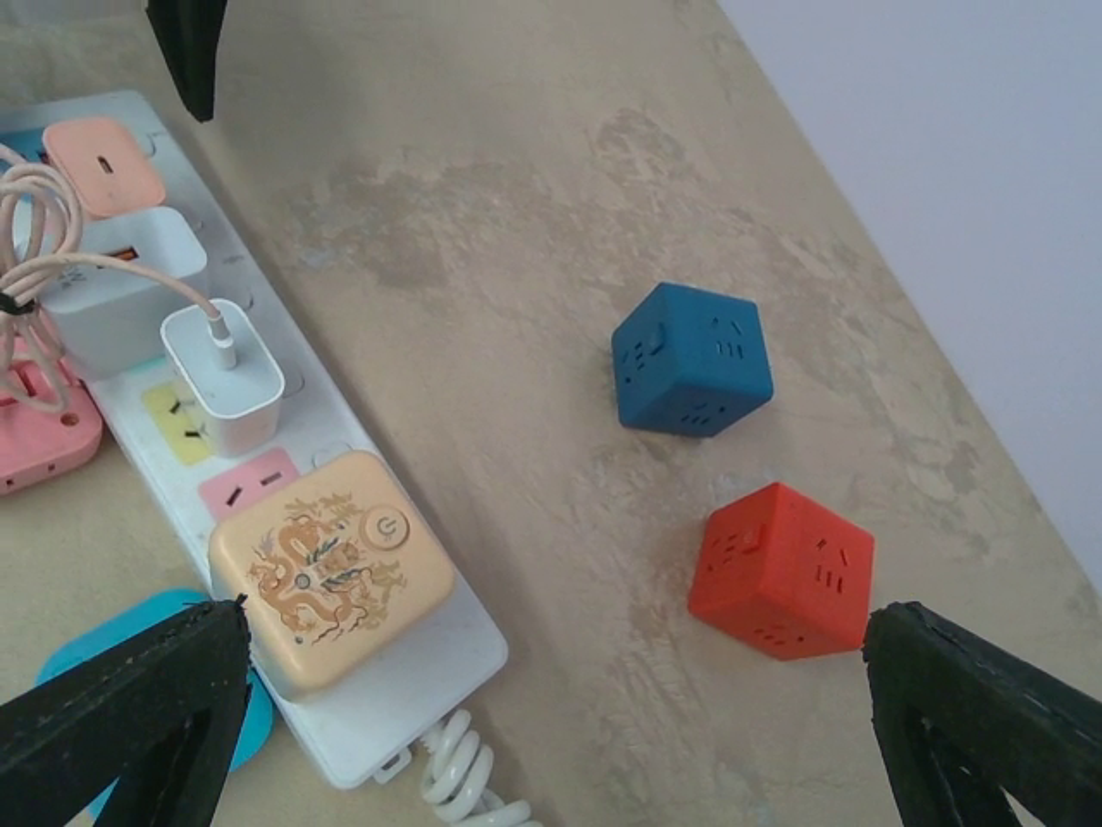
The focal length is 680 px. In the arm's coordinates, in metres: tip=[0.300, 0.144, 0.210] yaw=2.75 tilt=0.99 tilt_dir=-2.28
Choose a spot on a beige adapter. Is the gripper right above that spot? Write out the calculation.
Beige adapter: at (334, 560)
Where the gripper would land: (352, 702)
Gap right in the image ≈ -0.020 m
Gap up in the image ≈ 0.034 m
Image right, in the arm's axes = (cos(yaw), sin(yaw)) = (cos(2.75), sin(2.75)) = (-0.924, 0.382)
Image up, in the arm's axes = (-sin(yaw), cos(yaw)) = (-0.382, -0.924)
Move = gap right · image right + gap up · image up = -0.020 · (-0.924, 0.382) + 0.034 · (-0.382, -0.924) = (0.005, -0.039) m
New position = tip + move = (0.300, 0.144) + (0.005, -0.039) = (0.305, 0.105) m
Distance to move = √(0.005² + (-0.039)²) = 0.039 m
Lined up (within 0.02 m)? 0.039 ≥ 0.02, so no
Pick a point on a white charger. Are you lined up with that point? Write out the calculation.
White charger: at (231, 405)
Where the gripper would land: (352, 702)
Gap right in the image ≈ -0.057 m
Gap up in the image ≈ 0.083 m
Image right, in the arm's axes = (cos(yaw), sin(yaw)) = (cos(2.75), sin(2.75)) = (-0.924, 0.382)
Image up, in the arm's axes = (-sin(yaw), cos(yaw)) = (-0.382, -0.924)
Move = gap right · image right + gap up · image up = -0.057 · (-0.924, 0.382) + 0.083 · (-0.382, -0.924) = (0.021, -0.098) m
New position = tip + move = (0.300, 0.144) + (0.021, -0.098) = (0.321, 0.046) m
Distance to move = √(0.021² + (-0.098)²) = 0.100 m
Lined up (within 0.02 m)? 0.100 ≥ 0.02, so no
